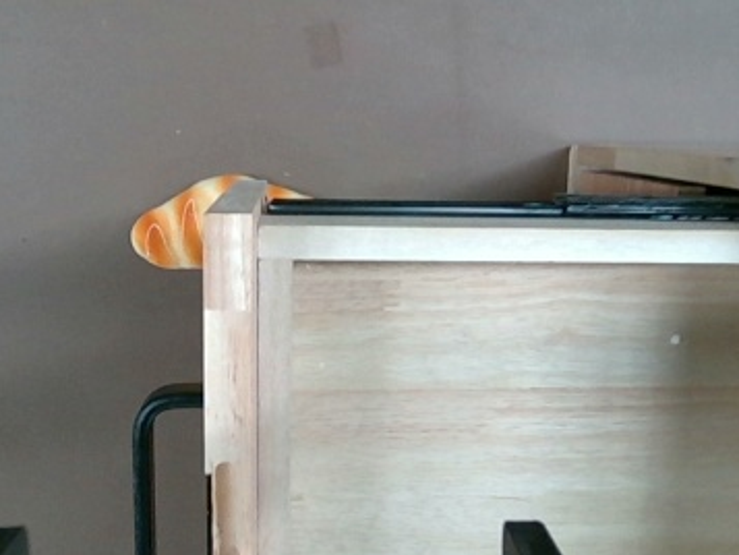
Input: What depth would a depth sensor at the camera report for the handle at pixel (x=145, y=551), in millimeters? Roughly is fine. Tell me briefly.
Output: Maybe 339mm.
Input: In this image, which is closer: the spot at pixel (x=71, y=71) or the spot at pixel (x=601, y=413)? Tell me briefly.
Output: Looks like the spot at pixel (x=601, y=413).
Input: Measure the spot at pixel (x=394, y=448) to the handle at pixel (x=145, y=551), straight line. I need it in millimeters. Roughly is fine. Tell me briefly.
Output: They're about 122mm apart.
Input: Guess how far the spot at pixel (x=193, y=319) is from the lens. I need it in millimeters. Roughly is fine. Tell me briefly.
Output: Estimated at 585mm.
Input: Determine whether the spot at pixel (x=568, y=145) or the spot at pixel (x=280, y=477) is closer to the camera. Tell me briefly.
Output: The nearer one is the spot at pixel (x=280, y=477).
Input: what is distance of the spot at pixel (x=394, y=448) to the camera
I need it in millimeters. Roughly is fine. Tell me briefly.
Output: 389mm from the camera.
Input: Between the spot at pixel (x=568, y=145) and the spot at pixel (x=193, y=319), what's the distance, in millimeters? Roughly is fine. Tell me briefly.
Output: ~302mm
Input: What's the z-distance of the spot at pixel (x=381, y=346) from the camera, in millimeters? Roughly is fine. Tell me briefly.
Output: Approximately 378mm.
